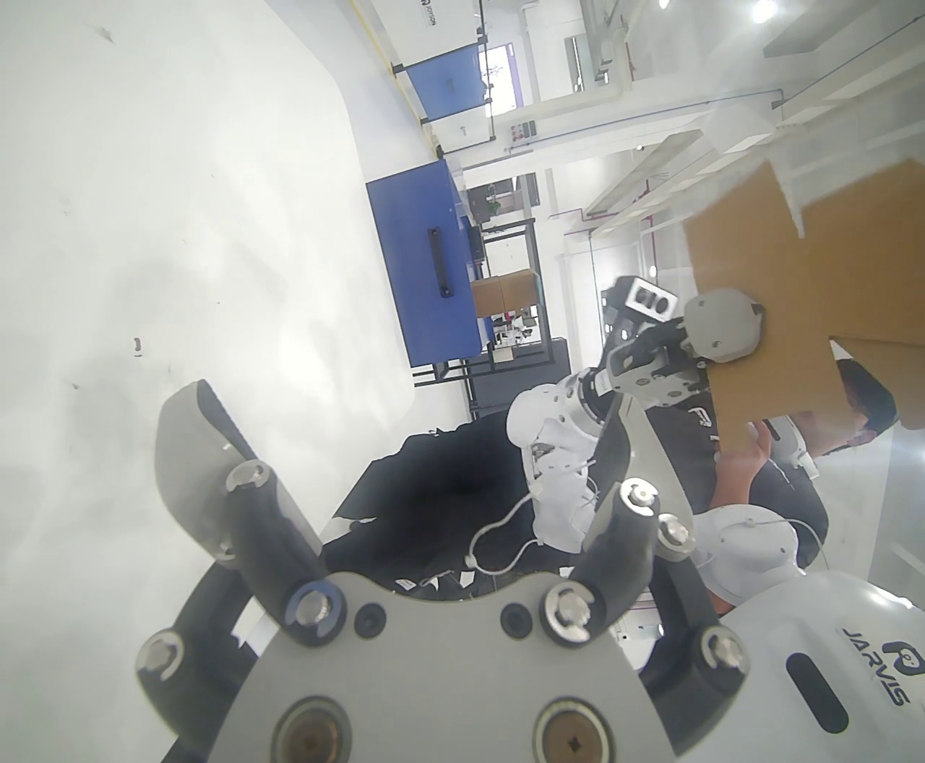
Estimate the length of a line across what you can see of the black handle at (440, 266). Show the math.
True span ≈ 13.9 cm
Edge pixels: (432, 227), (447, 297)
Span in the image = √((447 − 432)² + (297 − 227)²) = 72 px
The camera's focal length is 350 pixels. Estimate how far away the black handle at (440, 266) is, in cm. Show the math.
Depth = focal length × true span / span in the image = 350 × 13.9 / 72 = 67.6 cm
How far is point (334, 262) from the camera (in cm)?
47.0
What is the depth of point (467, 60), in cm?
384.0
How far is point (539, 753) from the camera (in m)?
0.044
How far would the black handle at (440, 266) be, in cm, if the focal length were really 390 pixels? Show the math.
Depth = focal length × true span / span in the image = 390 × 13.9 / 72 = 75.3 cm
